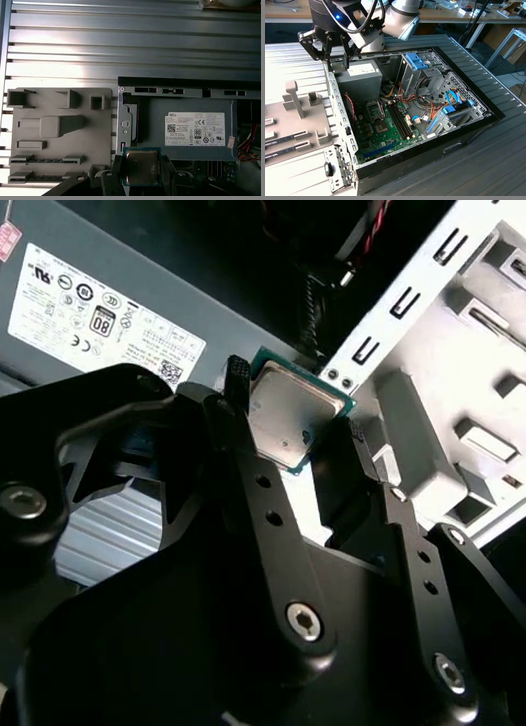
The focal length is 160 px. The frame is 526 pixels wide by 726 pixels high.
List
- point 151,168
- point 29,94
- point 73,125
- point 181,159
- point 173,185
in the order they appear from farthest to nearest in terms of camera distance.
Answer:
point 29,94, point 73,125, point 181,159, point 151,168, point 173,185

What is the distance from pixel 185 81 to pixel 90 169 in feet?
0.847

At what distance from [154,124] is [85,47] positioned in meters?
0.266

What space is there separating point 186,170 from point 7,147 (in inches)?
15.64

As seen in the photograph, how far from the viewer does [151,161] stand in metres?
0.153

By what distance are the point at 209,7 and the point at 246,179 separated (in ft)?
1.327

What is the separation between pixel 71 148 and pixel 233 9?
496mm

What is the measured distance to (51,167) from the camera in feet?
1.141

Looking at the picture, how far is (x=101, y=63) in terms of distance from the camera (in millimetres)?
374

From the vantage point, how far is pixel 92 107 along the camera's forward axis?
326 millimetres

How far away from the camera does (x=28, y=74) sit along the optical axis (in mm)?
371

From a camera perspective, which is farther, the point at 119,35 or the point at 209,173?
the point at 119,35

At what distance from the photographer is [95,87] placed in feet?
1.210

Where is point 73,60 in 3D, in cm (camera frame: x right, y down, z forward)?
(-13.3, -9.3, 37.4)

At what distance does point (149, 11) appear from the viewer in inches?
15.10

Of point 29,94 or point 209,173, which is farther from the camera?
point 29,94

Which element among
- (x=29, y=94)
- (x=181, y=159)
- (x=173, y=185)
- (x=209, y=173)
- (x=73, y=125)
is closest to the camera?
(x=173, y=185)

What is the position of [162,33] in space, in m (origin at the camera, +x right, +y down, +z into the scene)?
(0.076, -0.157, 0.380)

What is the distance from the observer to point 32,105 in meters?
0.357

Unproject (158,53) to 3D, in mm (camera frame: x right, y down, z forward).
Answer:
(66, -110, 377)

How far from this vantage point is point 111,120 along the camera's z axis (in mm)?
363

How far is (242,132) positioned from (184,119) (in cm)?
21.8
